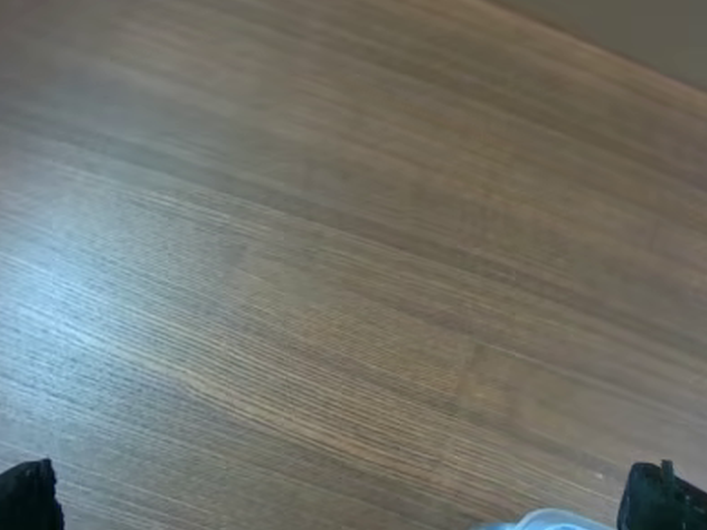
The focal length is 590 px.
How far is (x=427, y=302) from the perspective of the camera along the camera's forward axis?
389 mm

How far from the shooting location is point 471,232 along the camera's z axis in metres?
0.414

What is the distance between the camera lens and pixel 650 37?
1.537 ft

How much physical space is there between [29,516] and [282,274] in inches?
11.71

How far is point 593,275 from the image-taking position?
1.365 feet

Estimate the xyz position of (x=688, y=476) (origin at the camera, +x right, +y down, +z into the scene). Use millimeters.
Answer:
(215, 136, 373)

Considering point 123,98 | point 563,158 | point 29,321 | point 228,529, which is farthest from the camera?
point 563,158

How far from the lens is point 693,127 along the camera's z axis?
1.572 feet

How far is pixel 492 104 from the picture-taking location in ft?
1.498

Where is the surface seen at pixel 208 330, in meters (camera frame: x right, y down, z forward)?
(-0.089, 0.040, 0.359)

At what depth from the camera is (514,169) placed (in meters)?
0.438

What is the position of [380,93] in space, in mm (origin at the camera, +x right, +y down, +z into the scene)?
(20, -128, 444)

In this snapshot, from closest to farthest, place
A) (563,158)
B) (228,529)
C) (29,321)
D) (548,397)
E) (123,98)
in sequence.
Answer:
(228,529) < (29,321) < (548,397) < (123,98) < (563,158)

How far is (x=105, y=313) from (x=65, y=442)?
0.253 ft

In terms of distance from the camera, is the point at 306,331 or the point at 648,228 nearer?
the point at 306,331

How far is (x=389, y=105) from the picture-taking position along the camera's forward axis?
441 mm

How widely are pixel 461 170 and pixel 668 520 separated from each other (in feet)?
1.201

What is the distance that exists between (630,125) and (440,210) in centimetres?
18.1

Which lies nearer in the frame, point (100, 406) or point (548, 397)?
point (100, 406)

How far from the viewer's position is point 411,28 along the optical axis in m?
0.471

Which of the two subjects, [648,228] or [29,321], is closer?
[29,321]

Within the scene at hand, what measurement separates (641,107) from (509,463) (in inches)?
12.10

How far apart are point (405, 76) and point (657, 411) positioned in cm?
29.7
